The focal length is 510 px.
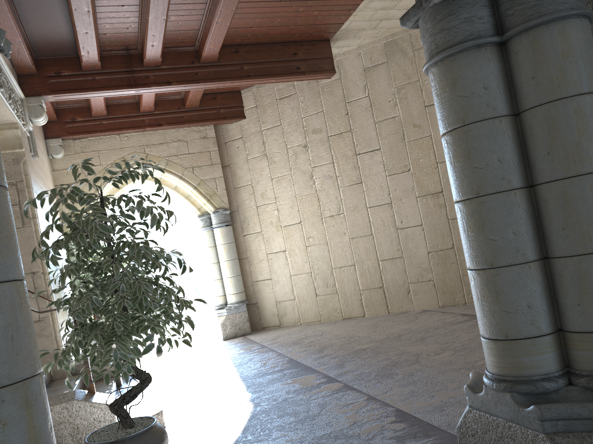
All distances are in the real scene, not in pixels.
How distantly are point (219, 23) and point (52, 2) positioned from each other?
1.37 meters

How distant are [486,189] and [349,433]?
1628 mm

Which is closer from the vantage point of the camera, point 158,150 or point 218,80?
point 218,80

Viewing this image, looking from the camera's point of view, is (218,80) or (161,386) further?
(218,80)

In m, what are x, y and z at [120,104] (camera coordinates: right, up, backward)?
(-2.26, 1.82, -6.59)

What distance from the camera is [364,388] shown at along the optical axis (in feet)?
11.3

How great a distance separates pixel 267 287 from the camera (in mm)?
7164

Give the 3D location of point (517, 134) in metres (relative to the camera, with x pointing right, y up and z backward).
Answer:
(0.70, 0.35, -1.62)

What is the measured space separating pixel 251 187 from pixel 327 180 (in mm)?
1152

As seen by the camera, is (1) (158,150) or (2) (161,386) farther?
(1) (158,150)

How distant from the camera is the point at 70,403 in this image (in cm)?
302

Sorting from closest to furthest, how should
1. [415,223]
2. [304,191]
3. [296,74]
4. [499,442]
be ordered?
[499,442], [296,74], [415,223], [304,191]

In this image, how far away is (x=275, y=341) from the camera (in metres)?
6.01

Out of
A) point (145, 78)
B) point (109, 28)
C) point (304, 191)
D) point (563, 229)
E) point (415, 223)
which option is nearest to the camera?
point (563, 229)

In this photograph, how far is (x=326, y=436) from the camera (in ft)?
8.94

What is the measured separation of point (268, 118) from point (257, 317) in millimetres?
2768

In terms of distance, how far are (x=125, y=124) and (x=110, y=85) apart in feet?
4.90

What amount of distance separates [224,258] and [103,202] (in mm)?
4367

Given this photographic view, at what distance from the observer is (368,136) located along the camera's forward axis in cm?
637

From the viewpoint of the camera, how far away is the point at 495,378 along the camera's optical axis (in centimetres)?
168

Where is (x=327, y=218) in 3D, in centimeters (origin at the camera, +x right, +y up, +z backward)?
(40, 36, -669)

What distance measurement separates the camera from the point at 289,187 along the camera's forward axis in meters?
6.90

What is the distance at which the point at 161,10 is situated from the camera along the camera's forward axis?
4217 millimetres
